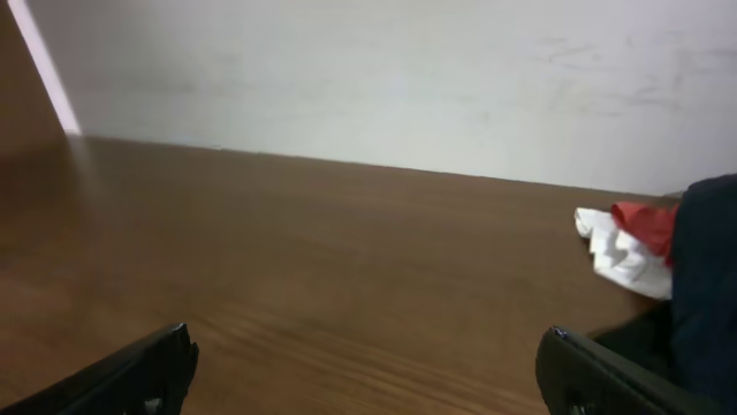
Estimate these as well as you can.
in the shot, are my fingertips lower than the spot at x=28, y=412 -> no
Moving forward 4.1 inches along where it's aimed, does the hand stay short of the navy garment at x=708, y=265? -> yes
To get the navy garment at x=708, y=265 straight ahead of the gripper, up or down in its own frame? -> down
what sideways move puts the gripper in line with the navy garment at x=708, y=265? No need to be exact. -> 11 inches to the right
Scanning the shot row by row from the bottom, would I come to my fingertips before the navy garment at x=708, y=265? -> yes
